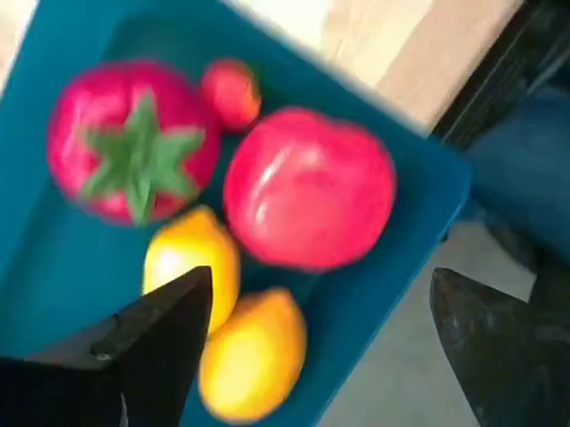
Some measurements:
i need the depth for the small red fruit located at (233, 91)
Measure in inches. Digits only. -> 6.9
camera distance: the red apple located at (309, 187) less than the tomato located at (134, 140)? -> no
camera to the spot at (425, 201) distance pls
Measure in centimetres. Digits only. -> 20.0
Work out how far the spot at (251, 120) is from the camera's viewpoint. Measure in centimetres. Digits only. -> 19.0
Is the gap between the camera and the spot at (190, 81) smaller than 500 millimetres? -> yes
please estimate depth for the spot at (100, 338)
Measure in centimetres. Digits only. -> 6.3
